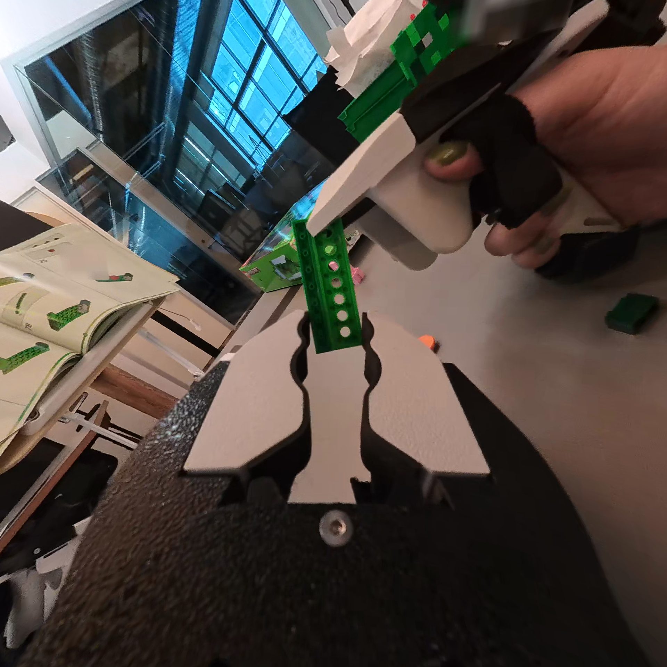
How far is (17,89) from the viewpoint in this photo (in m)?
1.94

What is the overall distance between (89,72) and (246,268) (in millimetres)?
4153

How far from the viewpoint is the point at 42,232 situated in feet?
1.35

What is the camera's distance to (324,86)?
1.32m

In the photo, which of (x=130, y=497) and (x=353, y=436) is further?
(x=353, y=436)

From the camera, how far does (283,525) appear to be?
0.05 meters

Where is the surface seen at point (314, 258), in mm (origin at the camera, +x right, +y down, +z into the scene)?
(-9, -34, 129)

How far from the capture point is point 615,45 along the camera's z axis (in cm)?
11.9

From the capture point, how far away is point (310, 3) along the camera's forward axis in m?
3.13

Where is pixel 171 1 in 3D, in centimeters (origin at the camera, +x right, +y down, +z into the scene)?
(-175.4, -359.7, 303.5)

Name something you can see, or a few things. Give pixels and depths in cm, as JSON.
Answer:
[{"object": "long green plate", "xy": [330, 288], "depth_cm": 12.8}, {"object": "set box", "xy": [274, 270], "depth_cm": 50.4}, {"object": "grey table", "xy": [505, 397], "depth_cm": 14.4}, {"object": "dark green brick", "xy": [630, 313], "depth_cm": 12.2}]

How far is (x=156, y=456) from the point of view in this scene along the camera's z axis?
6.5cm

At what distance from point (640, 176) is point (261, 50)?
5409 mm

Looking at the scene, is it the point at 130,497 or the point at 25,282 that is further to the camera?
the point at 25,282

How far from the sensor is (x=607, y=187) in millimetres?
126

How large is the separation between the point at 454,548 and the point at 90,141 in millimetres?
4293

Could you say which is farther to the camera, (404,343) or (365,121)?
(365,121)

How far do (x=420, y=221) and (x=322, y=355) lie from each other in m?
0.20
